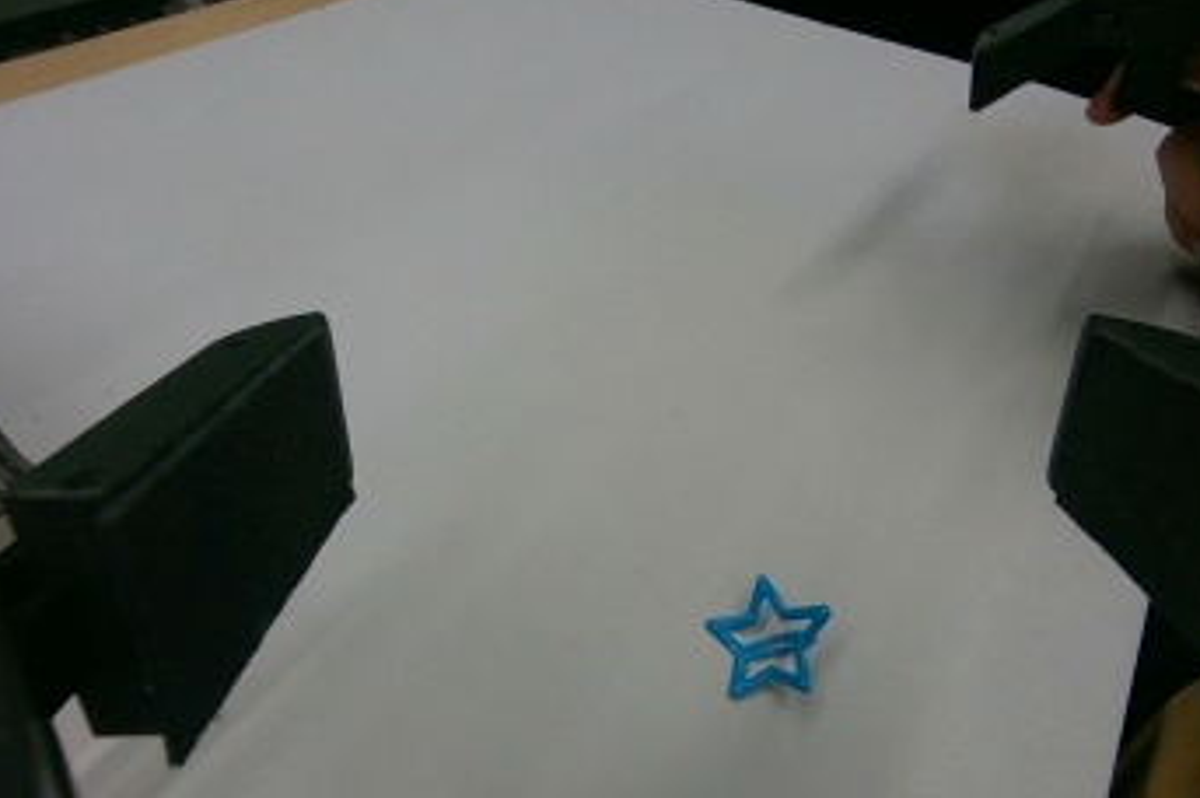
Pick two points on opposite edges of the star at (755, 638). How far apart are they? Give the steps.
Physical span ≈ 2.7 cm
Endpoints: (707, 625), (811, 654)
Span in the image = √((811 − 707)² + (654 − 625)²) = 108 px
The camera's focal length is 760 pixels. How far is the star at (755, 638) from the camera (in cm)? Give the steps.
Distance = focal length × physical span / span in the image = 760 × 2.7 / 108 = 19.0 cm
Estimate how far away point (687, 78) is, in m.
0.43
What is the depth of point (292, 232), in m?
0.31
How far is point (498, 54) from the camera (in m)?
0.44
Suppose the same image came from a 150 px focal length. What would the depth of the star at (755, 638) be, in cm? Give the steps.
Distance = focal length × physical span / span in the image = 150 × 2.7 / 108 = 3.8 cm
